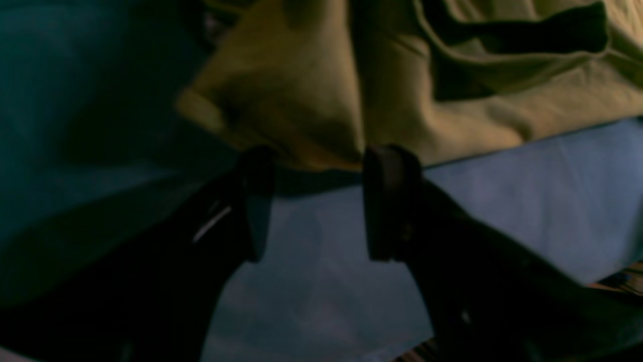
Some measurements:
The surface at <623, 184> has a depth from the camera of 10in.
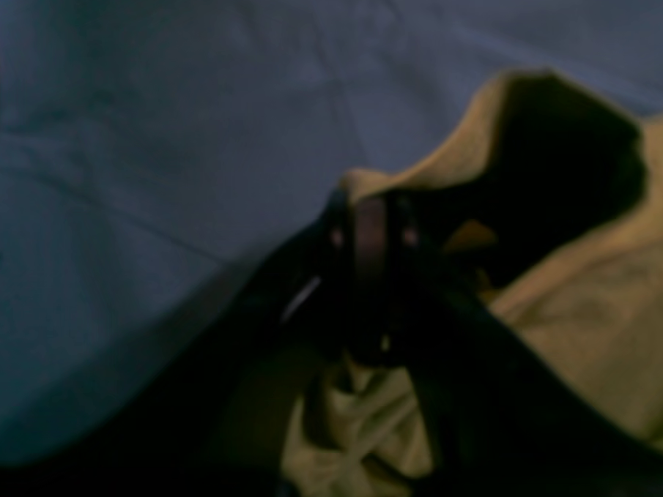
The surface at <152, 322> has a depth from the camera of 9in.
